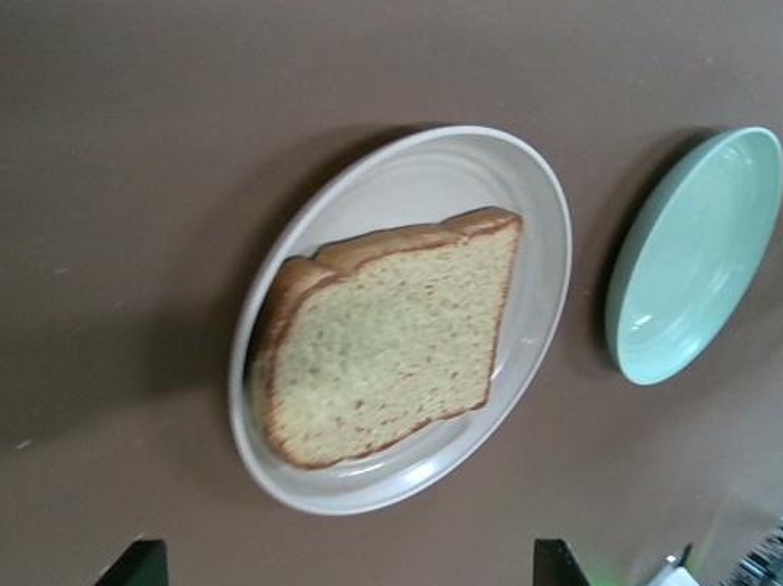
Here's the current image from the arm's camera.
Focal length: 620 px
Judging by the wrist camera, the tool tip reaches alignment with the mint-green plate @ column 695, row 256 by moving up.
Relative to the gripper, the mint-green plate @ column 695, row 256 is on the right.
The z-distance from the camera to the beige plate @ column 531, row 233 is 12.9 inches.
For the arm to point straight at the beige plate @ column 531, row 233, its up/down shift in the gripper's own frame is 3.6 inches up.
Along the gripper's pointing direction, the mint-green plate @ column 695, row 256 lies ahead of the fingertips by 12.8 inches.
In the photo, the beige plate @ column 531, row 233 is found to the right of the gripper.
